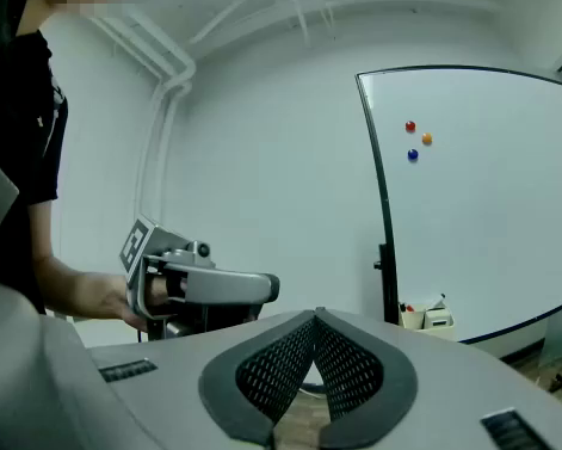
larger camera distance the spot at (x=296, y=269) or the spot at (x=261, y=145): the spot at (x=261, y=145)
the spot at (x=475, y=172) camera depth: 30.1 centimetres
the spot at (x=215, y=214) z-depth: 146.3 centimetres
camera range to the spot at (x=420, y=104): 36.4 centimetres
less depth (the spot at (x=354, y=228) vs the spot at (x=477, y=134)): the spot at (x=477, y=134)
